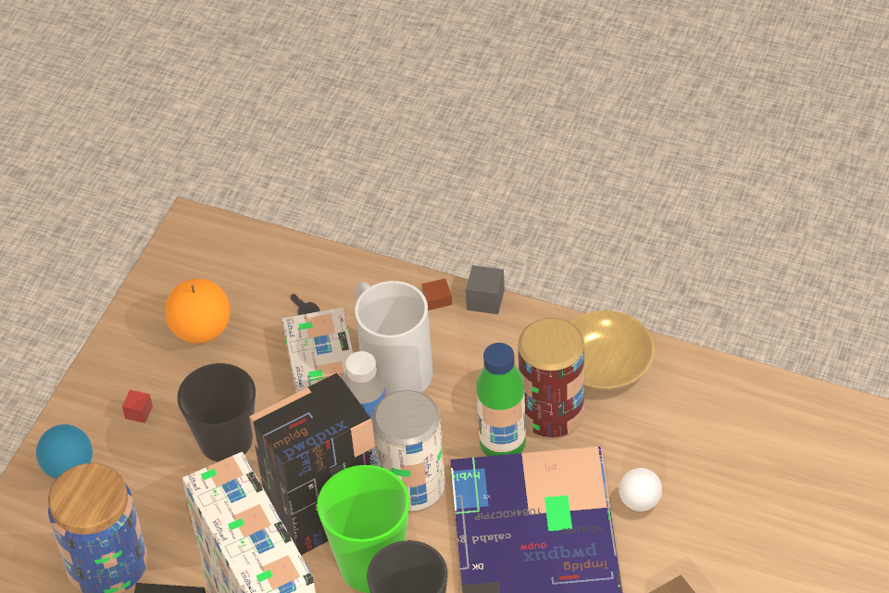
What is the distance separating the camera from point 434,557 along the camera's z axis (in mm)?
2143

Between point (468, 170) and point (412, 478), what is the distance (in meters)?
1.347

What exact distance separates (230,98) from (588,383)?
1.435 meters

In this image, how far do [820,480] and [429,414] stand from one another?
0.406 meters

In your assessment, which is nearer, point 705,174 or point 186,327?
point 186,327

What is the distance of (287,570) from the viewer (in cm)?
199.8

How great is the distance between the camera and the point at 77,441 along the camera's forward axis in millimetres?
2309

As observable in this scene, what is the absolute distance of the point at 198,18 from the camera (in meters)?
3.784

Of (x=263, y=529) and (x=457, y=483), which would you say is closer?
(x=263, y=529)

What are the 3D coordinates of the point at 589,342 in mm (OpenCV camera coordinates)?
(153, 48, 2417)

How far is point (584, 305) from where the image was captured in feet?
11.031

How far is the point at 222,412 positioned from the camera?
2371 millimetres

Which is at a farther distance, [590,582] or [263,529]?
[590,582]

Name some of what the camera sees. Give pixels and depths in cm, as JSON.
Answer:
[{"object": "can", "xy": [552, 376], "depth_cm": 226.2}, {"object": "ball", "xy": [63, 449], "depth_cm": 230.1}]

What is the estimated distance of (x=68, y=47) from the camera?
375.5cm

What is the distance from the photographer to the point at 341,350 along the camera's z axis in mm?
2397

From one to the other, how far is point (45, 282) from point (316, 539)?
1291 mm

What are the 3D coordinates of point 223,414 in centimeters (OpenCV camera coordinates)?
(-22.9, 12.2, 237.3)
